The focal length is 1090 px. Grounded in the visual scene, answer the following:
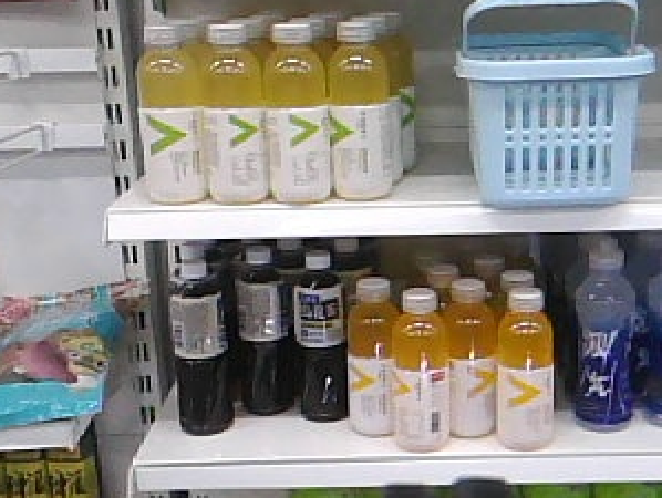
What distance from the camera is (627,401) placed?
1.26 metres

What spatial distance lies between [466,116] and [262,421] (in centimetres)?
48.4

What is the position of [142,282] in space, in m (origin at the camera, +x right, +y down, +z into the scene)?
(-0.251, 0.046, 1.510)

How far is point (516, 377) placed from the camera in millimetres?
1196

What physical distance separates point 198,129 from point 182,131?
0.02 metres

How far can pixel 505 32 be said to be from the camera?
4.689ft

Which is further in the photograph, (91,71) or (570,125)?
(91,71)

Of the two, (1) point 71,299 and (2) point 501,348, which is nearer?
(2) point 501,348

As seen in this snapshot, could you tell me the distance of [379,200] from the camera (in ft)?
3.84

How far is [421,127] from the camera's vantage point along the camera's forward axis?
146.7cm

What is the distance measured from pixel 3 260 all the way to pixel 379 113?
66.5 cm

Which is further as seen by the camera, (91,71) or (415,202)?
(91,71)

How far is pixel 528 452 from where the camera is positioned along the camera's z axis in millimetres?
1224

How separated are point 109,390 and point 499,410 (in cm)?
50.7

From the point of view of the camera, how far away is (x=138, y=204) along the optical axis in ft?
3.90

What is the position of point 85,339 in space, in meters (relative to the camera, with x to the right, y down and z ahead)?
(-0.293, 0.110, 1.357)

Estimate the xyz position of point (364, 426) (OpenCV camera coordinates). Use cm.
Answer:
(3.9, 20.8, 128.1)

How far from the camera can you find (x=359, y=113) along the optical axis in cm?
113.2

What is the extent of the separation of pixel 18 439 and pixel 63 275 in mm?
367

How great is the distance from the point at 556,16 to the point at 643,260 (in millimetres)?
355

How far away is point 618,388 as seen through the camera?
1250 mm
